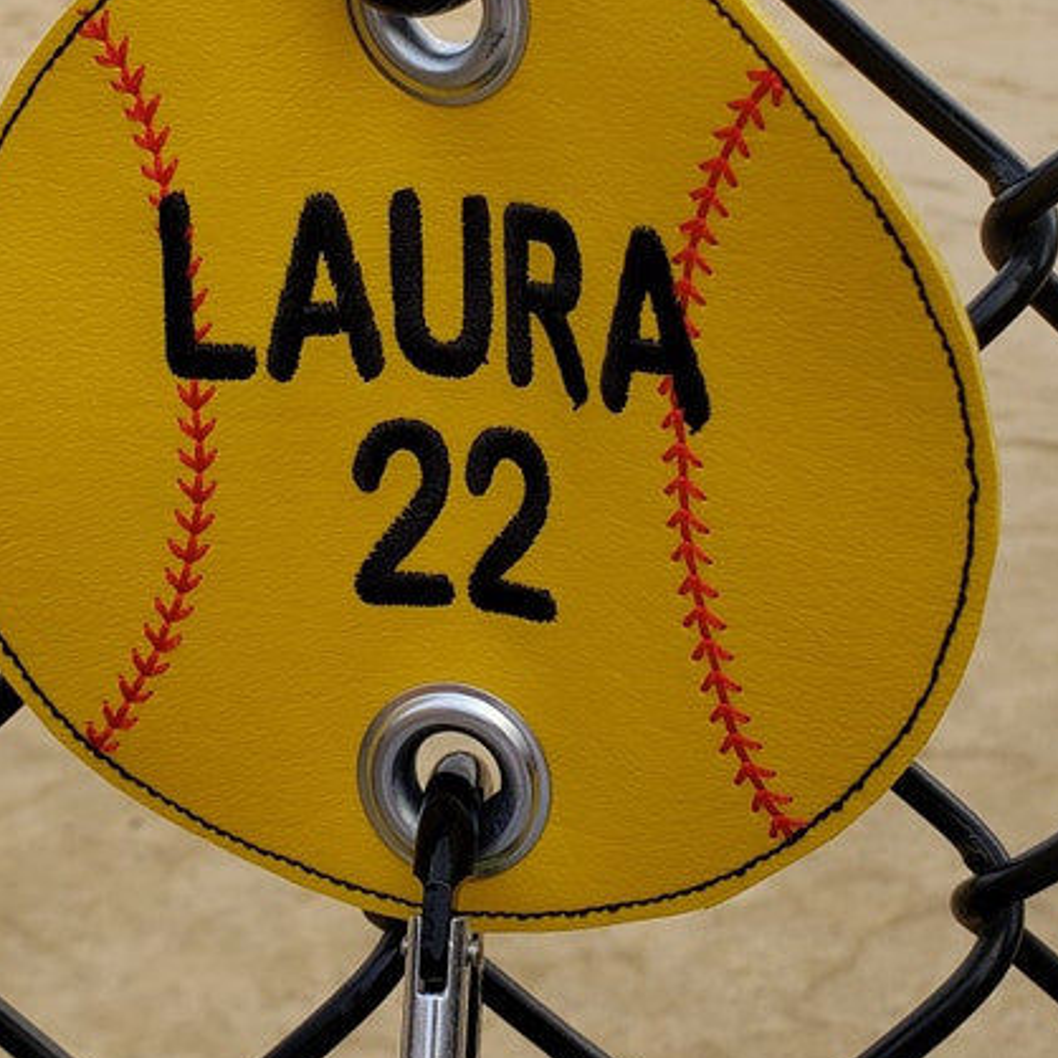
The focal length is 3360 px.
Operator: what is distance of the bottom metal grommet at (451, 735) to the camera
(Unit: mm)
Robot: 320 millimetres.
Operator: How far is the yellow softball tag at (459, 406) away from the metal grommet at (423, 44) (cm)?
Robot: 3.3 centimetres.
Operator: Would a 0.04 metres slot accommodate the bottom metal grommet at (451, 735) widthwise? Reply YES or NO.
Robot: YES.
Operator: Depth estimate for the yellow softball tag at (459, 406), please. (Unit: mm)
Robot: 306 millimetres.
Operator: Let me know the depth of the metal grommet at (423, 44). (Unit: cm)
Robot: 29.9 centimetres.
